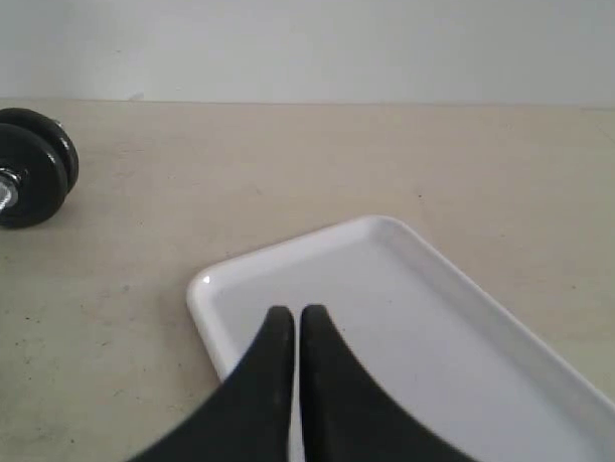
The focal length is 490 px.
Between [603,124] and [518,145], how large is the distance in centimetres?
13.7

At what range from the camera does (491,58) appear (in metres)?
0.616

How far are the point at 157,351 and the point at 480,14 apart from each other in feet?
1.690

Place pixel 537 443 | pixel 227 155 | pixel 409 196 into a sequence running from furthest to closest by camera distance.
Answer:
pixel 227 155
pixel 409 196
pixel 537 443

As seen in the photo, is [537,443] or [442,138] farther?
[442,138]

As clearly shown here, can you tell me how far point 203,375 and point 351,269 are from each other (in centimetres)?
14.3

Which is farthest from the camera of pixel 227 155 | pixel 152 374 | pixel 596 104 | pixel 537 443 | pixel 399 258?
pixel 596 104

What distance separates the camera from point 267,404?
7.6 cm

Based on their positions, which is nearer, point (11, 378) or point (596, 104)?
point (11, 378)

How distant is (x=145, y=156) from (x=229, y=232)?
6.73 inches

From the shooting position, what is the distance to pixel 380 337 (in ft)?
1.140

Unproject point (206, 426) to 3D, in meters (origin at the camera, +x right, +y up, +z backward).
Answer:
(-0.014, -0.027, -0.070)

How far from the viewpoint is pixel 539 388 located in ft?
1.055

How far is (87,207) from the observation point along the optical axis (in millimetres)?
462

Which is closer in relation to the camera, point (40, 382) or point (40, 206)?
point (40, 382)

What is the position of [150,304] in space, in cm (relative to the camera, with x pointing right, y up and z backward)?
(-11.6, -5.4, -36.9)

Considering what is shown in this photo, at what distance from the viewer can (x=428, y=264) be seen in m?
0.402

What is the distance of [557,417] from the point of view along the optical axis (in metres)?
0.306

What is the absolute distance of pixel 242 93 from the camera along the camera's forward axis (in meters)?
0.647

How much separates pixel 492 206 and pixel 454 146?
12.0cm

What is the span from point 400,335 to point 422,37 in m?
0.404

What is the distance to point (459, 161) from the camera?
1.768ft

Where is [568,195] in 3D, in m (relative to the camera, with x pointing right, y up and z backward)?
(0.255, 0.035, -0.490)
